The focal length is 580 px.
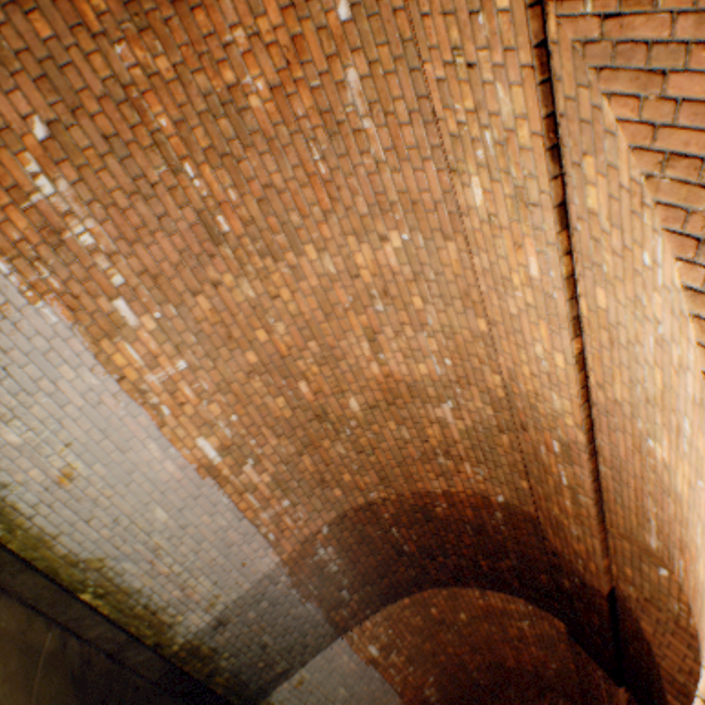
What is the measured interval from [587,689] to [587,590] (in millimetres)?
4012

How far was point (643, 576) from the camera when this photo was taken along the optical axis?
16.4 feet

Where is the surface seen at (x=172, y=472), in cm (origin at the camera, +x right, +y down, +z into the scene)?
(-172, 117, 563)

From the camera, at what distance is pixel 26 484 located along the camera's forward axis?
4.94 metres

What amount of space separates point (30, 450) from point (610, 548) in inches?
203

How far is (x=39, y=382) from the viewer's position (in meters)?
4.68

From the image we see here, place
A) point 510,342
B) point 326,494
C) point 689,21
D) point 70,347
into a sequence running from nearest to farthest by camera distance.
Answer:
point 689,21, point 510,342, point 70,347, point 326,494

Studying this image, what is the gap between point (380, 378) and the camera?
5.69 meters

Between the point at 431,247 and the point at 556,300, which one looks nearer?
the point at 556,300

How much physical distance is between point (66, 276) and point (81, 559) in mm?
2741

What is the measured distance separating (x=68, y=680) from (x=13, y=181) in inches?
170

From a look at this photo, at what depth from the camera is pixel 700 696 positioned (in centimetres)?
190

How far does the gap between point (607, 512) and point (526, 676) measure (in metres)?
7.25

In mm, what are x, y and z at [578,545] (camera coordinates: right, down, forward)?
(2211, 1895, 5516)

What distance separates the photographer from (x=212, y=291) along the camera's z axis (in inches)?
196

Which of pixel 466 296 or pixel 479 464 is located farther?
pixel 479 464

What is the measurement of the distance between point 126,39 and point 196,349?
7.75 feet

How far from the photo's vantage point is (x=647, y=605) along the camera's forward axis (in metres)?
5.24

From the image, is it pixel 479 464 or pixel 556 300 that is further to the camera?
pixel 479 464

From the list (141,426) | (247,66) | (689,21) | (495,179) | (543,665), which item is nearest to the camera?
(689,21)

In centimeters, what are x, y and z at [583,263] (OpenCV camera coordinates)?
(130, -49, 326)

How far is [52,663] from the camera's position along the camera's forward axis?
204 inches

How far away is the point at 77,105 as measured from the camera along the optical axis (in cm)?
403
